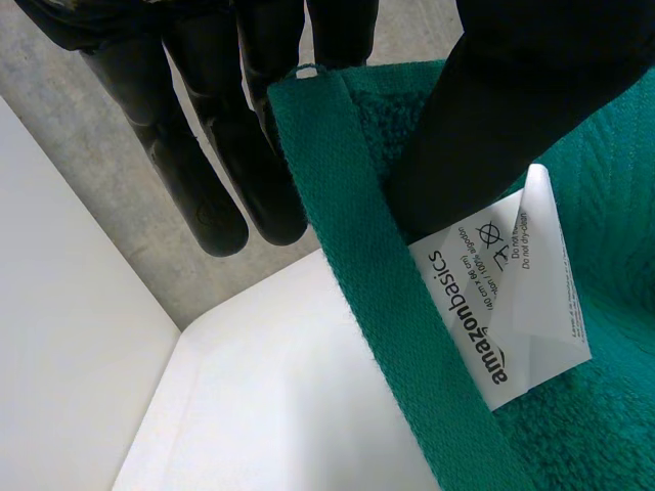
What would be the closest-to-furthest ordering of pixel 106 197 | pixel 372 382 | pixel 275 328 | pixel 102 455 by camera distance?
1. pixel 372 382
2. pixel 102 455
3. pixel 275 328
4. pixel 106 197

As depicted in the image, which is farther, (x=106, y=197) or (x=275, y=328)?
(x=106, y=197)

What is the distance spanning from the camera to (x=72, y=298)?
1.471 feet

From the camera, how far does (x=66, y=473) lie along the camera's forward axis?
32.7cm

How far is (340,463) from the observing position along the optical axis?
0.245 m

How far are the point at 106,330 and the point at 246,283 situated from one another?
22.1 centimetres

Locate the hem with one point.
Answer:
(337, 206)

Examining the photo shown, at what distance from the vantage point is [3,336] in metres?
0.346

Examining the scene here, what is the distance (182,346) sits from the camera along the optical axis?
0.569 metres

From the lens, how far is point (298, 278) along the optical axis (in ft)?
1.870

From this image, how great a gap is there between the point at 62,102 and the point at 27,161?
0.316ft

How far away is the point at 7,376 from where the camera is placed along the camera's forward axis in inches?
12.95

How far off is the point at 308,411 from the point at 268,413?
4.3 centimetres

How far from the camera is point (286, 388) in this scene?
1.141 ft

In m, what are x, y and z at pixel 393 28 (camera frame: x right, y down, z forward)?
(0.092, -0.313, 0.565)

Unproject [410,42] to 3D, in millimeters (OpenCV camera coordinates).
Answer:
(118, -297, 573)

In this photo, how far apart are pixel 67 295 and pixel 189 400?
183mm

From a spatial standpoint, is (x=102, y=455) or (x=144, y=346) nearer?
(x=102, y=455)
